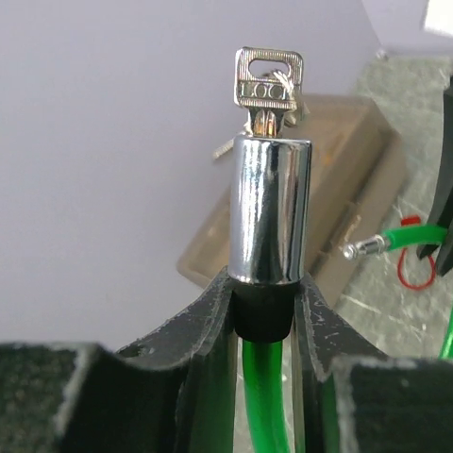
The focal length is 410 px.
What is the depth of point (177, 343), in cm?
7.9
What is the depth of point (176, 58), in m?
0.72
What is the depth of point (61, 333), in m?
0.71
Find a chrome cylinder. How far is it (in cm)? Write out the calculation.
Position in the image: (270, 189)
Edge pixels: (264, 284), (273, 139)
Apparent size = sqrt((273 - 264)^2 + (284 - 139)^2) = 145 px
Actual size ≈ 3.9 cm
Distance = focal length * actual size / apparent size = 410 * 3.9 / 145 = 11.0 cm
